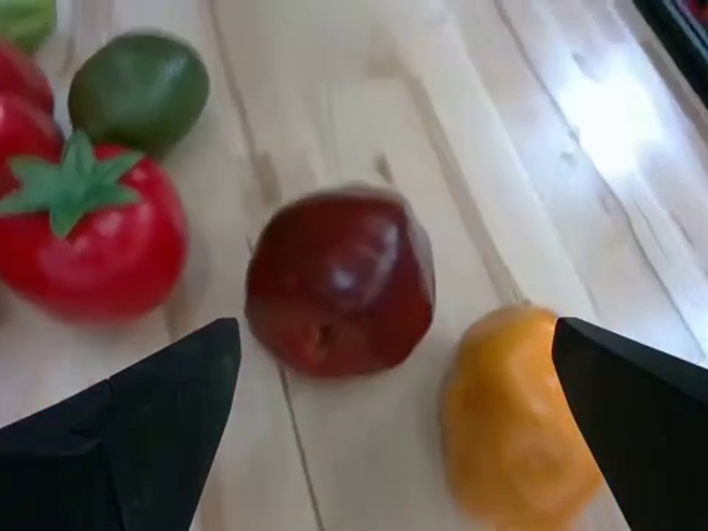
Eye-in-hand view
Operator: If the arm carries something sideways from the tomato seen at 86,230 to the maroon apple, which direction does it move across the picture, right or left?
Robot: Right
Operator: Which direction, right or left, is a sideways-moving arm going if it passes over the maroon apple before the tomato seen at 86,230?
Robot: Left
